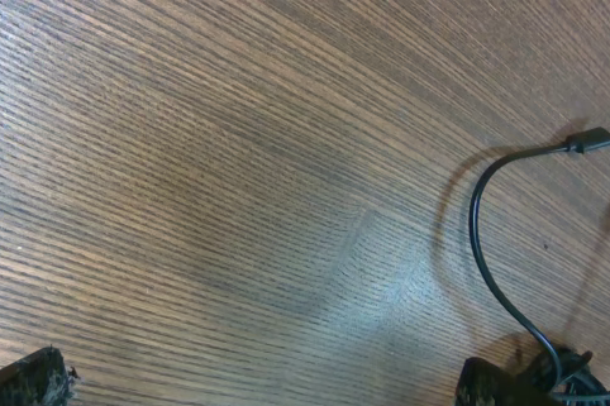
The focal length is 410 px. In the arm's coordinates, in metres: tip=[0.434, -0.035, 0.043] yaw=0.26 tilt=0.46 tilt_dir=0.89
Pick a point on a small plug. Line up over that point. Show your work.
Small plug: pixel (591, 139)
Going straight down, the gripper lands at: (207, 295)
Offset right in the image ≈ 0.190 m
Offset up in the image ≈ 0.058 m
Image right, in the arm's axes = (cos(yaw), sin(yaw)) = (cos(0.26), sin(0.26)) = (0.966, 0.257)
Image up, in the arm's axes = (-sin(yaw), cos(yaw)) = (-0.257, 0.966)
Move = offset right · image right + offset up · image up = 0.190 · (0.966, 0.257) + 0.058 · (-0.257, 0.966) = (0.169, 0.105) m
New position = tip + move = (0.434, -0.035) + (0.169, 0.105) = (0.603, 0.070) m
Length of the move = √(0.169² + 0.105²) = 0.199 m
Lined up before moving (within 0.02 m)? 0.199 ≥ 0.02, so no
